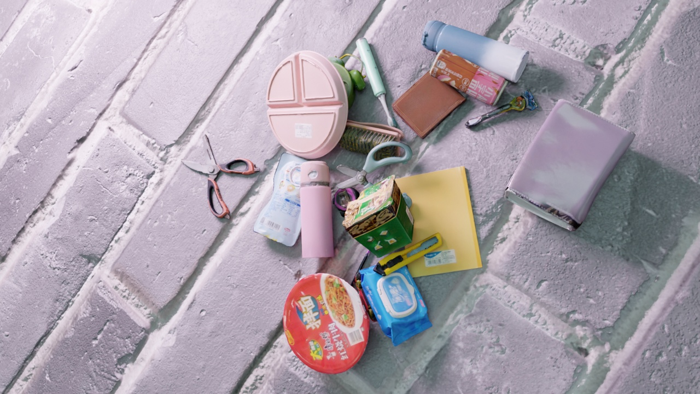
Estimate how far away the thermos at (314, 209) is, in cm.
104.2
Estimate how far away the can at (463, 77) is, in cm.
99.9
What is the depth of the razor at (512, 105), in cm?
100.0
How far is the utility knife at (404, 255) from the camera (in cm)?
96.1
